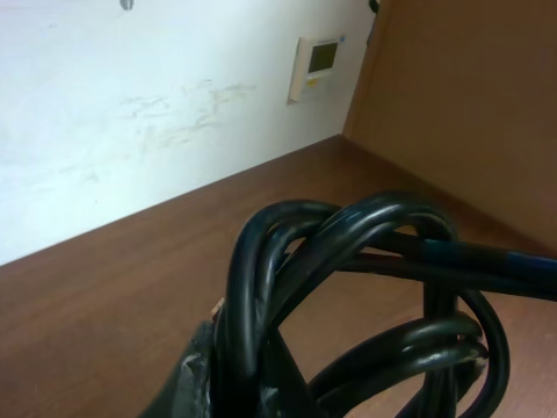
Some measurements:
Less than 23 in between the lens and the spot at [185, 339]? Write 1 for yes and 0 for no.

1

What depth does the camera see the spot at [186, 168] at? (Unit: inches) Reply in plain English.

The picture puts the spot at [186, 168] at a depth of 26 in.

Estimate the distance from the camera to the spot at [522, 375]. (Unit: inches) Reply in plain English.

The spot at [522, 375] is at a depth of 21 in.

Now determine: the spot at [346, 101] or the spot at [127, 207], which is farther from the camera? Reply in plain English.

Out of the spot at [346, 101] and the spot at [127, 207], the one further from the camera is the spot at [346, 101].

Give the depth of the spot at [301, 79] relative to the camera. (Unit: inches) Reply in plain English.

The z-distance from the camera to the spot at [301, 79] is 30 in.

